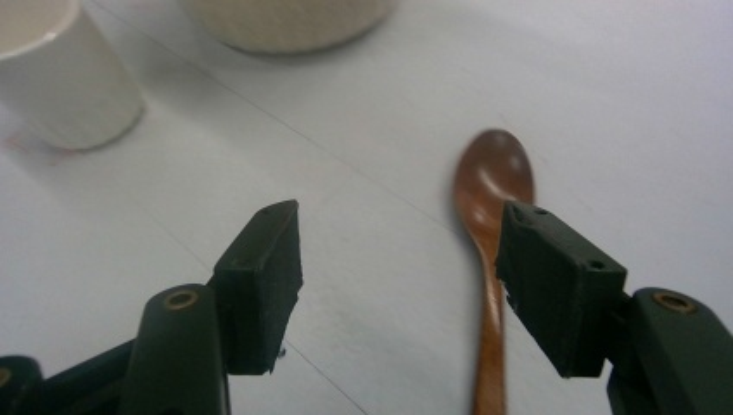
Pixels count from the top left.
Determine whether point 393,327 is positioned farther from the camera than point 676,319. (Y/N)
Y
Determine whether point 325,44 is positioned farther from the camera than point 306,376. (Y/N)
Y
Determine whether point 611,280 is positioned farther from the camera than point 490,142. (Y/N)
N
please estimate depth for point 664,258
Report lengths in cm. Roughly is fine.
Roughly 19 centimetres.
